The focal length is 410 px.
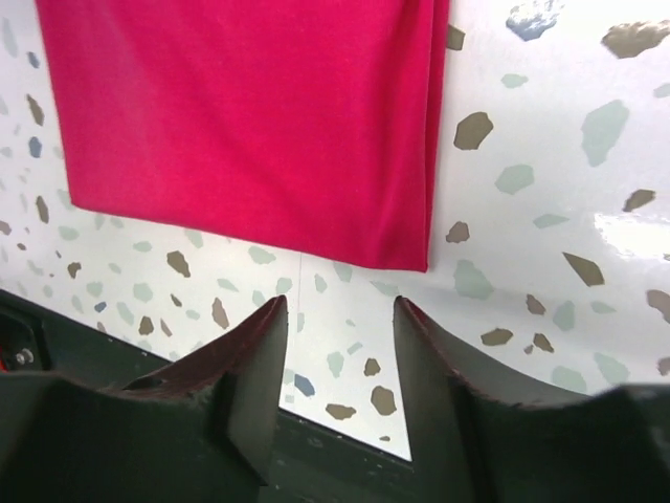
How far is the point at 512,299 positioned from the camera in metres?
0.18

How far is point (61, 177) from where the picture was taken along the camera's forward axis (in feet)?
0.90

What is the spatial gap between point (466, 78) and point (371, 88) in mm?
36

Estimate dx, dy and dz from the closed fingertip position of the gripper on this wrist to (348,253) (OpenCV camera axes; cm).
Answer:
(0.4, -2.0, 4.3)

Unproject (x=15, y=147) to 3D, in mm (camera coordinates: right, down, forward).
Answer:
(-228, -77, 283)

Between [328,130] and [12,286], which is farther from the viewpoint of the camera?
[12,286]

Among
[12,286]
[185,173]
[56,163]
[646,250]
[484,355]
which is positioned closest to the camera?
[484,355]

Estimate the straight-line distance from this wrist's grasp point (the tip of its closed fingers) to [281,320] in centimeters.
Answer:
2.7

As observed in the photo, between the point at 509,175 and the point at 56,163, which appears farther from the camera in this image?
the point at 56,163

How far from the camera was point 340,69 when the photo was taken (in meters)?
0.16

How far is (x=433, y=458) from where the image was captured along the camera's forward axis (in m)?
0.09

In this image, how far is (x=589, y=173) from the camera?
0.15 meters

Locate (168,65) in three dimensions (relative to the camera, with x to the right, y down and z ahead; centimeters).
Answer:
(-8.2, -9.0, 19.1)

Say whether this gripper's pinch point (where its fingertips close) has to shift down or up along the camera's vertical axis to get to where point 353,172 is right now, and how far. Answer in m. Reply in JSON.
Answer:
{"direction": "up", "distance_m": 0.054}

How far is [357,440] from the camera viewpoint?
242 millimetres

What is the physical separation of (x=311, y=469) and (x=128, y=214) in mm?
194

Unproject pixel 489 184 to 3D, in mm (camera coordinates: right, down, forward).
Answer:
(59, -29, 165)

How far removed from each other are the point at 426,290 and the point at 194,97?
0.463 ft

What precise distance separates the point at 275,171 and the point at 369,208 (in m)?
0.05

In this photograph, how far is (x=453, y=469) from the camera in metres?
0.07

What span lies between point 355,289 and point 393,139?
7.7cm

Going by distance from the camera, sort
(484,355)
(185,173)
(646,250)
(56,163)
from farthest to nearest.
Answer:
(56,163)
(185,173)
(646,250)
(484,355)

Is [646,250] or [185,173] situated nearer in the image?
[646,250]

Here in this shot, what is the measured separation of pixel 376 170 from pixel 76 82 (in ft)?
0.57

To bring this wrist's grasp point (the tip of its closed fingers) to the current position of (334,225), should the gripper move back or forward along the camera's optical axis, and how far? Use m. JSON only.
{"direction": "forward", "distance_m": 0.039}

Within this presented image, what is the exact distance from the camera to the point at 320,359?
23.3 cm

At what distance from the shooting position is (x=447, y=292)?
188 millimetres
